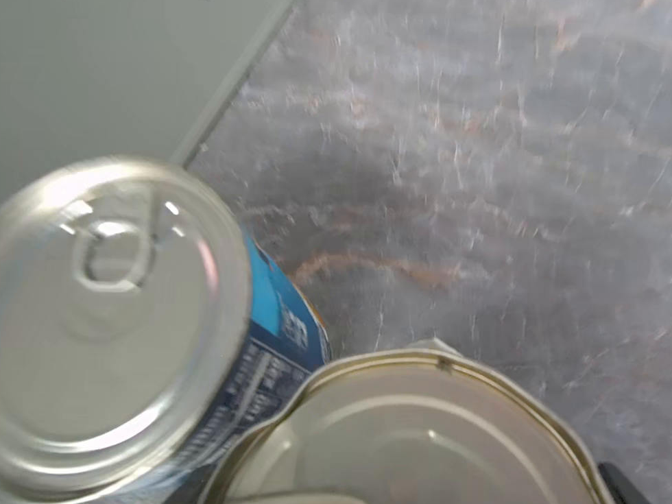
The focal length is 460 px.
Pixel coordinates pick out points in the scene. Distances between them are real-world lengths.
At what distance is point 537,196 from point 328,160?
11.8 cm

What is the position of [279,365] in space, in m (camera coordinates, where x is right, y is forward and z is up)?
(-0.015, 0.142, -0.031)

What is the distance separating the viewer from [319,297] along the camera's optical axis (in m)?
0.239

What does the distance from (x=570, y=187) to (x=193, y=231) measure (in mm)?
191

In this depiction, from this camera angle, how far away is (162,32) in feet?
0.778

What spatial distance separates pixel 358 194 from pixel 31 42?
0.148 m

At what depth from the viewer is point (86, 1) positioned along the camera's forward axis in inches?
7.92

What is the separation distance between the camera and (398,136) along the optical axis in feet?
0.863

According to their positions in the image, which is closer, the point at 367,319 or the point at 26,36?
the point at 26,36

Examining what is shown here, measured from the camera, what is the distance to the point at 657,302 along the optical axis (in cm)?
20.2

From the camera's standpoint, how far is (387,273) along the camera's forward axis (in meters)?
0.236

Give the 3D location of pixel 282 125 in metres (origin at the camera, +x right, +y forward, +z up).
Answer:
(-0.030, 0.281, 0.071)

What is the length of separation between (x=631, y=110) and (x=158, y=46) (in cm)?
25.4

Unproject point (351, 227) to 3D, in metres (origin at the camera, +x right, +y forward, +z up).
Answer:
(0.010, 0.249, 0.013)

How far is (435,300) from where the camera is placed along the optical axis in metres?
0.226

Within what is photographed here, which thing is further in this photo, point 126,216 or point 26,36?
point 26,36

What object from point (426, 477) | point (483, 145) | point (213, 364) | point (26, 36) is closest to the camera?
point (426, 477)

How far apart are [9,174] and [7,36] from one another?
4.9 centimetres

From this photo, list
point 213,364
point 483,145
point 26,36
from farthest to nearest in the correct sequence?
point 483,145 > point 26,36 > point 213,364

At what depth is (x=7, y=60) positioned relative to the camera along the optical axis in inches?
7.34

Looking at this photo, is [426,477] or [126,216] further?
[126,216]

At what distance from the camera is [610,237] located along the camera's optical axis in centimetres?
21.7

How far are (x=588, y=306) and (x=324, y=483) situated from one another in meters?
0.175
